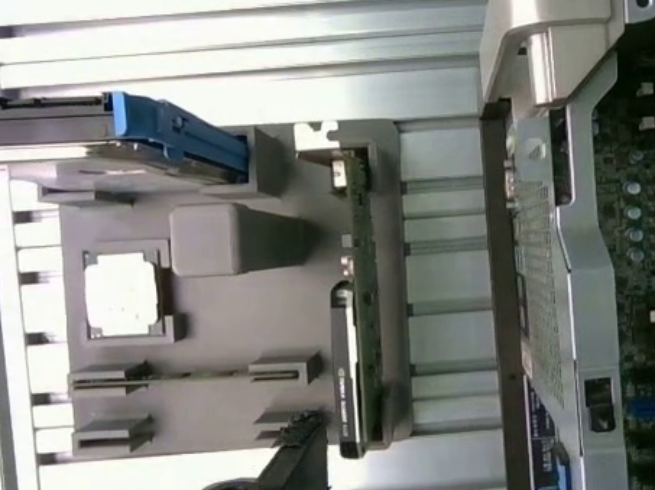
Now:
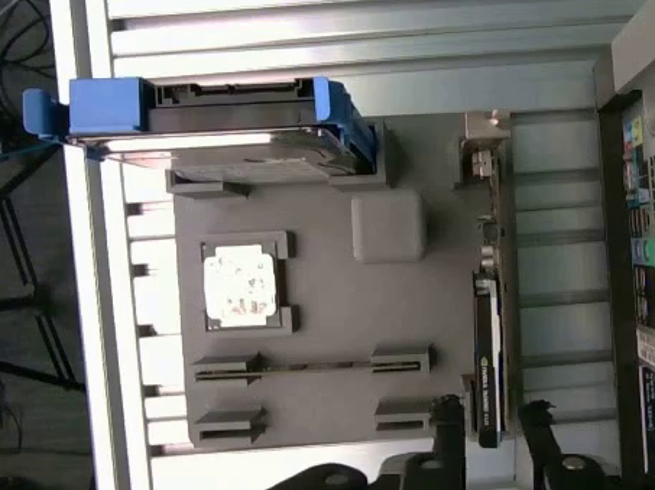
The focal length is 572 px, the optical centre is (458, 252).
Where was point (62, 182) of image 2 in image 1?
hidden
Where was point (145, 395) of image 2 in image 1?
[34, 403]
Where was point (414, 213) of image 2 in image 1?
[228, 225]
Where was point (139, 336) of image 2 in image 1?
[28, 344]
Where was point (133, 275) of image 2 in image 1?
[22, 283]
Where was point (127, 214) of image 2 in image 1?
[15, 222]
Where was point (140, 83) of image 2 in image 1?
out of view
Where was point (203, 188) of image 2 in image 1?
[75, 197]
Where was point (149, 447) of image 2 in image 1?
[38, 455]
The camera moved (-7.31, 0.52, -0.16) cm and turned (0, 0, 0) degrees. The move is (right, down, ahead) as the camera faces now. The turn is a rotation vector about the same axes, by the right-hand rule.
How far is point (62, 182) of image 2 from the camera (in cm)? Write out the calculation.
Same point in image 1: hidden, so can't triangulate
Estimated depth: about 118.5 cm
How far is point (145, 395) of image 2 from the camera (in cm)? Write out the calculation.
Same point in image 1: (34, 403)
Lens distortion: small
Without the rotation = (34, 403) rotated by (0, 0, 0) degrees = (34, 403)
Disparity in x = 34 - 145 = -111 px
Pixels from centre = 34 - 458 = -424 px
Depth = (focal length * move right - pixels from centre * move ahead) / disparity = (572 * (-7.31) - (-424) * (-0.16)) / (-111) = (-4181.32 - 67.84) / (-111) = -4249.16 / (-111) = 38.3 cm
